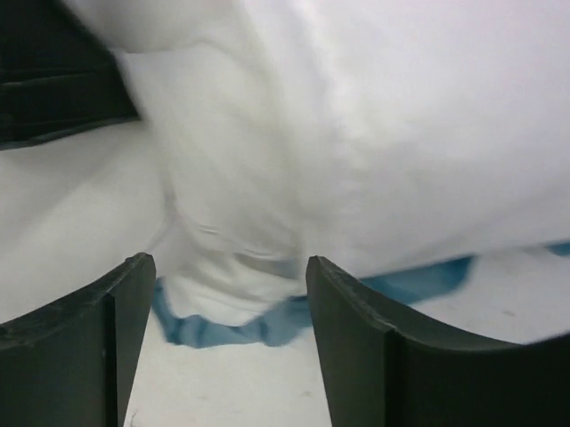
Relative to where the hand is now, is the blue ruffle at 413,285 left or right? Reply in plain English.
To line up with the blue ruffle at 413,285, the gripper must shift right.
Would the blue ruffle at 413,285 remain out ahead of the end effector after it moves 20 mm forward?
Yes
